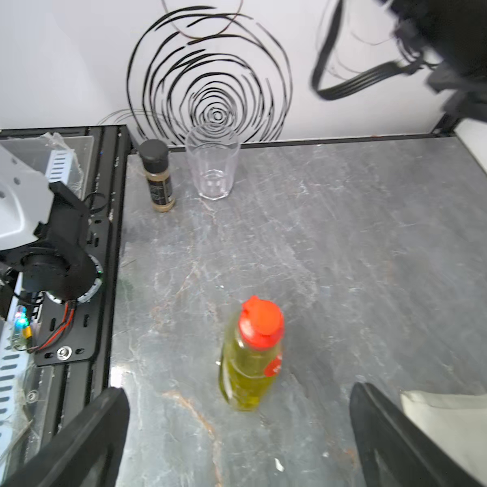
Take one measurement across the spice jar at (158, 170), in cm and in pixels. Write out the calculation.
Actual span: about 10.5 cm
Opposite edges: (150, 139), (169, 209)
Apparent span = sqrt((169 - 150)^2 + (209 - 139)^2) = 73 px
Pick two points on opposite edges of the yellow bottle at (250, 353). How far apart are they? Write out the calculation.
Actual span: about 4.3 cm
Opposite edges: (223, 348), (281, 359)
Apparent span = sqrt((281 - 223)^2 + (359 - 348)^2) = 59 px
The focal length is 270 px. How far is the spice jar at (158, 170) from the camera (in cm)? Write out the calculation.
Distance = focal length * actual span / apparent span = 270 * 10.5 / 73 = 38.8 cm
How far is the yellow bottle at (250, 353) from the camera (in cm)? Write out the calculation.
Distance = focal length * actual span / apparent span = 270 * 4.3 / 59 = 19.7 cm
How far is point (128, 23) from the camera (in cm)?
41.7
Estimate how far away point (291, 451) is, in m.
0.31
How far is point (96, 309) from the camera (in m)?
0.36
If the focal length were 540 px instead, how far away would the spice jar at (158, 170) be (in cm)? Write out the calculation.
Distance = focal length * actual span / apparent span = 540 * 10.5 / 73 = 77.7 cm
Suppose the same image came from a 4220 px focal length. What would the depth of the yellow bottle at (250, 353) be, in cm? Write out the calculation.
Distance = focal length * actual span / apparent span = 4220 * 4.3 / 59 = 307.6 cm
